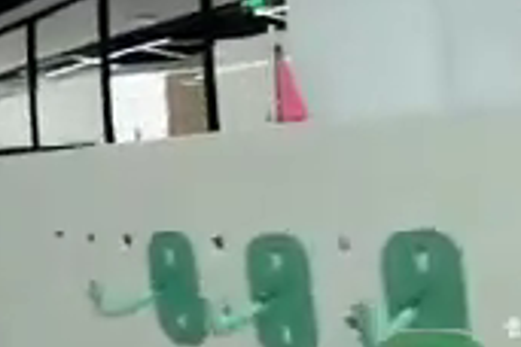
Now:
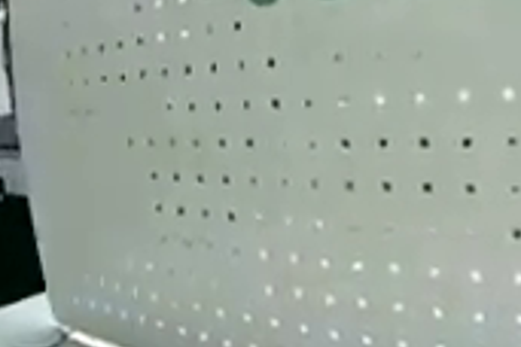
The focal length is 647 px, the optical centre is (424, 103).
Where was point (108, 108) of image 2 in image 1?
out of view
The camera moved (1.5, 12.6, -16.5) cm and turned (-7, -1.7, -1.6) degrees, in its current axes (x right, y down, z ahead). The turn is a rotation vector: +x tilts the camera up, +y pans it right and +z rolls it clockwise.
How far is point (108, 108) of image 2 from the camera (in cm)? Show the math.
In image 1: out of view, so can't triangulate
Estimated depth ≈ 48.1 cm
